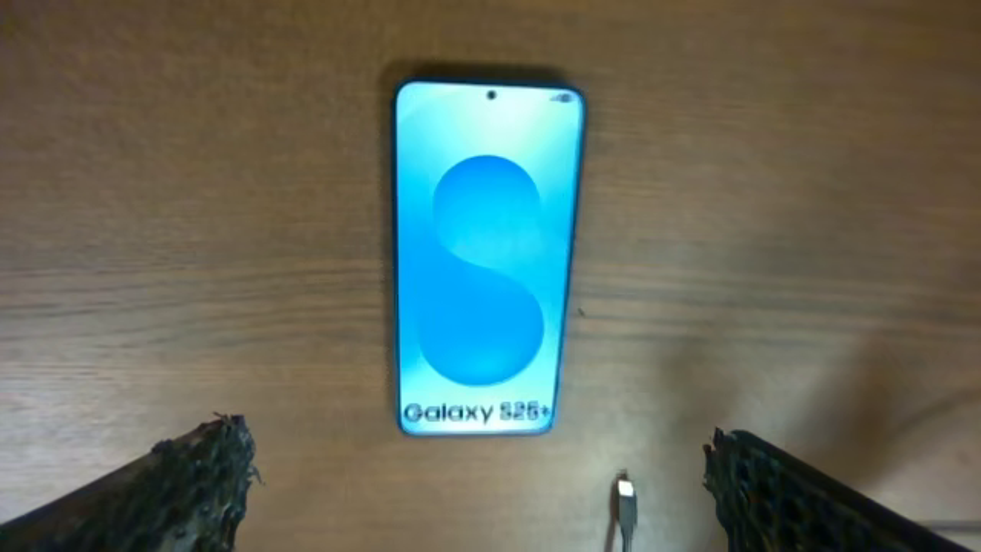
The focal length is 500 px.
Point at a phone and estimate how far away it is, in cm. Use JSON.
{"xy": [488, 137], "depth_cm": 19.4}
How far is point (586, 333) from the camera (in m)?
0.237
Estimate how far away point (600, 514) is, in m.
0.275
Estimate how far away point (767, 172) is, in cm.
22.1
